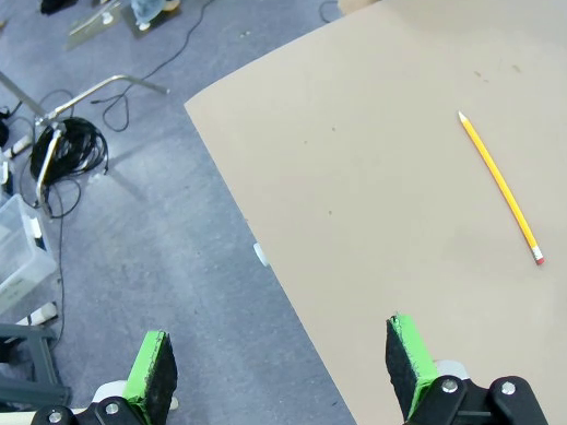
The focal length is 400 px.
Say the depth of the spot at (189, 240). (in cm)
137.5cm
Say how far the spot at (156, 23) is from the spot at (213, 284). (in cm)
144.5cm
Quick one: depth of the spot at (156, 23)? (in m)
1.874m
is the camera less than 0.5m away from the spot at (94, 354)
no
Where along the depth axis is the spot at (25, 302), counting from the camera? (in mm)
1417mm
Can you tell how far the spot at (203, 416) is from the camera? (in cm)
113.6cm
